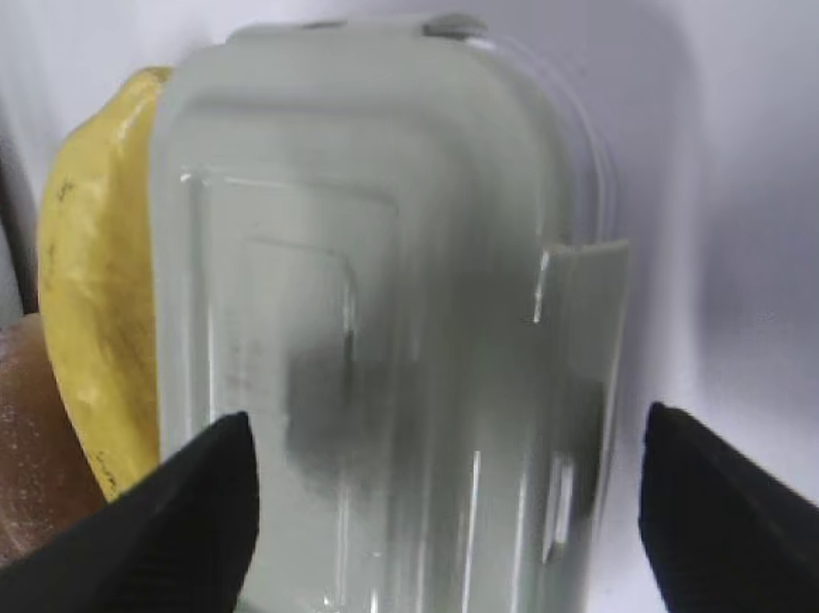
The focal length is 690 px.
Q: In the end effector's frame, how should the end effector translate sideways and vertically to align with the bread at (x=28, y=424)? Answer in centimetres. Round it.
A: left by 14 cm, down by 6 cm
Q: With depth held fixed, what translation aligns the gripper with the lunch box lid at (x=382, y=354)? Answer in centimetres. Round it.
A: left by 1 cm, up by 2 cm
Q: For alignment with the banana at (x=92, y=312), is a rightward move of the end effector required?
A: no
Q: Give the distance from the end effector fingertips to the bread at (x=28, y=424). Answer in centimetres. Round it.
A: ~18 cm
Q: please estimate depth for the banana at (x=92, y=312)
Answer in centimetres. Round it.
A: ~22 cm
